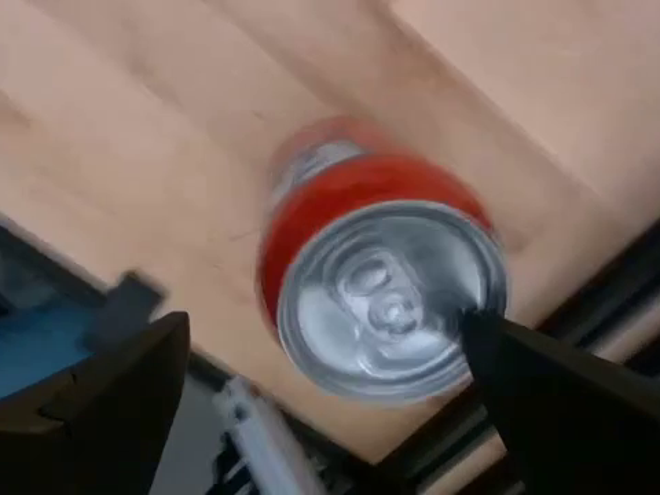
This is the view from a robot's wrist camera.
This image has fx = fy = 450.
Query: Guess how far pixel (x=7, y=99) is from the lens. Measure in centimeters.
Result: about 19.5 centimeters
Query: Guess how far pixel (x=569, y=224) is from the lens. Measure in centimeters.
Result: about 22.6 centimeters
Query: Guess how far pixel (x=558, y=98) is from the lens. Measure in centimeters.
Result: about 20.5 centimeters
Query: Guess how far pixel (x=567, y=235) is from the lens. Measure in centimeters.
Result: about 22.8 centimeters
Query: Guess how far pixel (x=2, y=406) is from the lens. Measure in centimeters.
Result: about 5.7 centimeters
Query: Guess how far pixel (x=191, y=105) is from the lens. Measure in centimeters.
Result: about 20.0 centimeters
